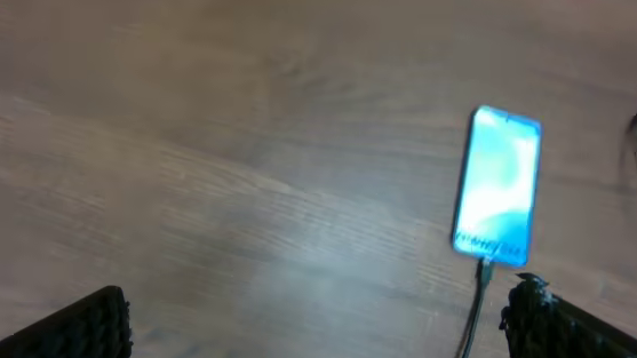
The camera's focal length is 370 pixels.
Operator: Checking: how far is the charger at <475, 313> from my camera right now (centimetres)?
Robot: 35.2
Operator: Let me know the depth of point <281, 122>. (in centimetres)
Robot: 37.9
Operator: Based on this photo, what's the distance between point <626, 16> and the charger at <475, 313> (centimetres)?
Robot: 42.6
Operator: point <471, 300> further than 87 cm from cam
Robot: nope
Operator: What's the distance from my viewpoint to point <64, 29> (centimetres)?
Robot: 37.5
